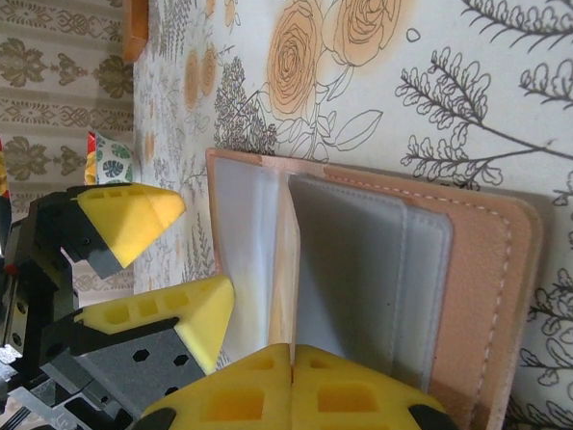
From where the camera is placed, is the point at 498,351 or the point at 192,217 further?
the point at 192,217

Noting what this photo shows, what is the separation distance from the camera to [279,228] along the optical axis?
13.9 centimetres

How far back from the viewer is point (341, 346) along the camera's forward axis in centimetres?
10.6

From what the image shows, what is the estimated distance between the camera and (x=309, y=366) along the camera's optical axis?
7.7cm

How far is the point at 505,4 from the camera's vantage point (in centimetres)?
6.6

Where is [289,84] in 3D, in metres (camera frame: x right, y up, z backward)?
(0.001, 0.047, -0.137)

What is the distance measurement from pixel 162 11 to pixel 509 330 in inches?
15.41

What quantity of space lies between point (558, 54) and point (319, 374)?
69 millimetres

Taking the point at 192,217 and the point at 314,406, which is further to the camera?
the point at 192,217

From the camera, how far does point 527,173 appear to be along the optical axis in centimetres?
6.3

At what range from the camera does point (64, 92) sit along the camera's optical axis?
0.590m

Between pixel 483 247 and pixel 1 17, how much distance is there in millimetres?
713

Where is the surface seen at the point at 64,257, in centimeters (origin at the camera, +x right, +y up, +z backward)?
(-13.3, -2.6, -22.2)

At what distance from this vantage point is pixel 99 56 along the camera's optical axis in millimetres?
606

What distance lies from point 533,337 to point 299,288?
72 millimetres

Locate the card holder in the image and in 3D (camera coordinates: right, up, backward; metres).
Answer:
[477, 269], at (0.035, -0.010, -0.068)

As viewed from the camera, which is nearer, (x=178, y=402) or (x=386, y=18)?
(x=178, y=402)

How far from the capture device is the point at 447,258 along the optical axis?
0.242 ft
